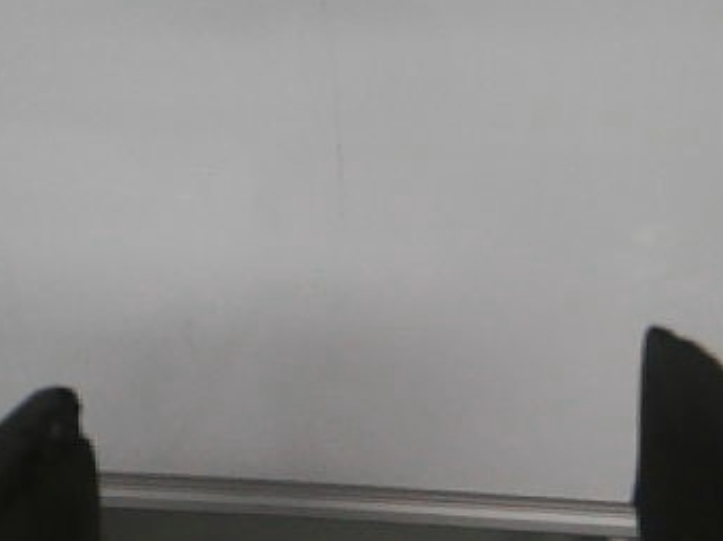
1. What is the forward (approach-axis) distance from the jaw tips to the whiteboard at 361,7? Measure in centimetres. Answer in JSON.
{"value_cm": 18.7}
